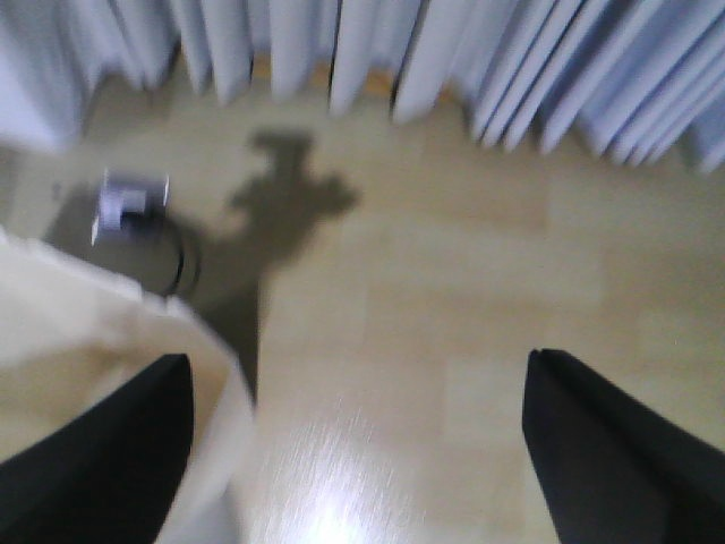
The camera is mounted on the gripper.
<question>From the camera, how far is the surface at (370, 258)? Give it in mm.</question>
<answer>Approx. 1011 millimetres.</answer>
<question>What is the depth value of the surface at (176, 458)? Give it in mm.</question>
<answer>Approx. 120 millimetres.</answer>
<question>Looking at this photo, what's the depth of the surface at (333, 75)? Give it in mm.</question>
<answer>Approx. 1167 millimetres.</answer>
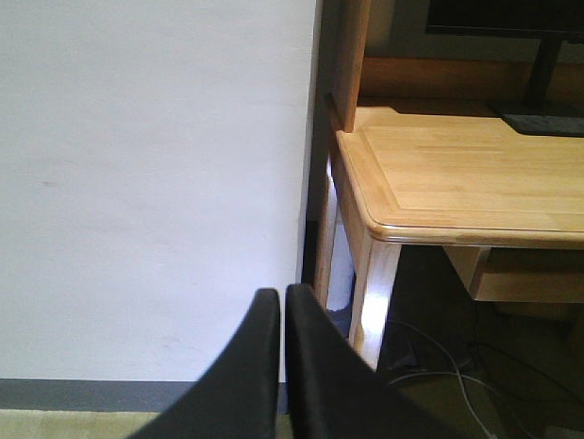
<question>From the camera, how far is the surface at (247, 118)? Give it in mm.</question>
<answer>Approx. 764 millimetres.</answer>
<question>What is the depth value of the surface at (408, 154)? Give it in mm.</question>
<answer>Approx. 718 millimetres.</answer>
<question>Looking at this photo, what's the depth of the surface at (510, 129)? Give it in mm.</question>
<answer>Approx. 829 millimetres.</answer>
